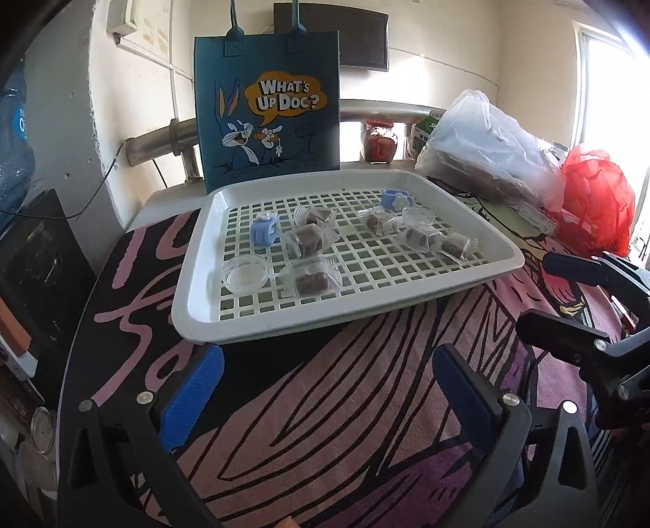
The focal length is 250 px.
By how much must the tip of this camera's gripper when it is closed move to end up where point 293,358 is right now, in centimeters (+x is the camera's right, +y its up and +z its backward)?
(-2.3, -2.4, -3.2)

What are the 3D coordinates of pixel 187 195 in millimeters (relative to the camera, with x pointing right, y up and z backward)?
(-254, 141, -392)

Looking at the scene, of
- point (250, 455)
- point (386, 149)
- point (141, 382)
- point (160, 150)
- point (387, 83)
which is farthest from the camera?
point (387, 83)

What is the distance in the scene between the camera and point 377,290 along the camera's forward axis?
0.516 feet

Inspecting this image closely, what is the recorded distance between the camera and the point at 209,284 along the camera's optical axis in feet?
0.639

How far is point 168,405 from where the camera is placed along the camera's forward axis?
6.2 cm

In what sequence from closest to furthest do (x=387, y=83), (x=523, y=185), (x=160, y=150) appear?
(x=523, y=185) < (x=160, y=150) < (x=387, y=83)

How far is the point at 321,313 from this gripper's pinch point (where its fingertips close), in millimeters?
18

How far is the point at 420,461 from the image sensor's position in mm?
105

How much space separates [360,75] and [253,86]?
1389 mm

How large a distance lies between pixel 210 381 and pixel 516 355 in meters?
0.214

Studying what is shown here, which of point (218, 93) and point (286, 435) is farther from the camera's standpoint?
point (218, 93)

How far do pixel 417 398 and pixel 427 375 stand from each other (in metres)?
0.019

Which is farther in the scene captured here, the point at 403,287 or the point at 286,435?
the point at 403,287

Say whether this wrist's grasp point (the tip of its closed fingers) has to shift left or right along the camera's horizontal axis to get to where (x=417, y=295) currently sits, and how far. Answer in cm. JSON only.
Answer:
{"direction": "right", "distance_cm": 6.0}

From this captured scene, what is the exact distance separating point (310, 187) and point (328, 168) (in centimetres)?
13.6

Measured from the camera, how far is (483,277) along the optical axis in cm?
17.0

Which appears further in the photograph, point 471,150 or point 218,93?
point 471,150

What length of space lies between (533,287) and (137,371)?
386 millimetres

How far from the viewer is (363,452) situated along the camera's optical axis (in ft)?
0.369

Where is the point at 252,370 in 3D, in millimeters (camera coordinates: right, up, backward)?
(-50, -66, -153)

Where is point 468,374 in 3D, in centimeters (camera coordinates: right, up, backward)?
(5.4, -3.9, -7.8)

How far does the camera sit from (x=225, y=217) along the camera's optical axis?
11.60 inches

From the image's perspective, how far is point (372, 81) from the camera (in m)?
1.297

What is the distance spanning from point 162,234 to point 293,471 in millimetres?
318

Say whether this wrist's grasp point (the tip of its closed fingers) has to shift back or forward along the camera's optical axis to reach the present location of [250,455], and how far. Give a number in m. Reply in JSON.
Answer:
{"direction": "back", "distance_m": 0.021}

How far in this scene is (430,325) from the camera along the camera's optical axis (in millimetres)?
182
